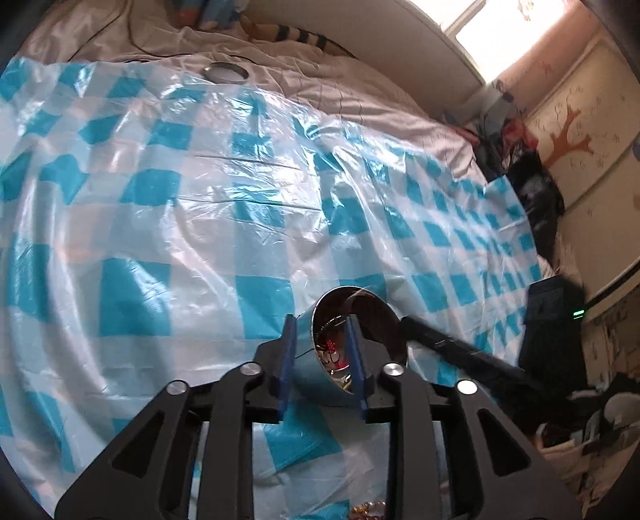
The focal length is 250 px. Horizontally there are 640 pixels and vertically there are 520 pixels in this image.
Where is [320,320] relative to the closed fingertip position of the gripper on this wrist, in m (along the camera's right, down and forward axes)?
(0.002, 0.012, 0.062)

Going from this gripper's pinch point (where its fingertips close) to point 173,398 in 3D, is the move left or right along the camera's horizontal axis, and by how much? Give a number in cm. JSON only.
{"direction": "left", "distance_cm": 4.5}

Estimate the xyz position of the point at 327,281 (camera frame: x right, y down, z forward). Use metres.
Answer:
(0.009, 0.021, 0.253)

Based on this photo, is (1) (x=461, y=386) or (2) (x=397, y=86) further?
(2) (x=397, y=86)

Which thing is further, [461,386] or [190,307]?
[190,307]

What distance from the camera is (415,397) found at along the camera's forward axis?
2.49 inches

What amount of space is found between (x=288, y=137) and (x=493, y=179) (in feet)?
2.889

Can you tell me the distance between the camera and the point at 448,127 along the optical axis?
0.918 metres

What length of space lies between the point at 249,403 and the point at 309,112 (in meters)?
0.508

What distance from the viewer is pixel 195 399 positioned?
2.56 inches

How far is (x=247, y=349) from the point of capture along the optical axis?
0.171m

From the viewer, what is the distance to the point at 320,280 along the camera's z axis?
249 mm

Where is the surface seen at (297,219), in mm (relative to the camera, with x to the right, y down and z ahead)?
(-23, -46, 269)

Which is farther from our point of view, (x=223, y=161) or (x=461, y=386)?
(x=223, y=161)

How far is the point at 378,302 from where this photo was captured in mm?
218

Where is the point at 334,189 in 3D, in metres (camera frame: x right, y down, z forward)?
(0.022, -0.095, 0.320)

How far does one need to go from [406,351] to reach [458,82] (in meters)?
1.307

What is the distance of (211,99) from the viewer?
0.300 metres

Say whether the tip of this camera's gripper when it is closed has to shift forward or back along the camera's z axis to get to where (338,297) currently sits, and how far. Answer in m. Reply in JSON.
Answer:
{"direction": "forward", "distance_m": 0.070}

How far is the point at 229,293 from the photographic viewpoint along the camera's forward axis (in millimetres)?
184

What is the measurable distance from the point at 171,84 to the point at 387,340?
0.470 meters

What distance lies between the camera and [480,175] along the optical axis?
756mm

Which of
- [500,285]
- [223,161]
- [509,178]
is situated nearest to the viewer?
[223,161]

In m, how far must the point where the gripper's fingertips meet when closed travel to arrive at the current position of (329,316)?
0.070

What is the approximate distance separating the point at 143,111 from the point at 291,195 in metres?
0.244

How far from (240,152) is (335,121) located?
277mm

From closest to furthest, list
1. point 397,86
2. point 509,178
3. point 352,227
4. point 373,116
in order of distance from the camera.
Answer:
point 352,227 → point 373,116 → point 509,178 → point 397,86
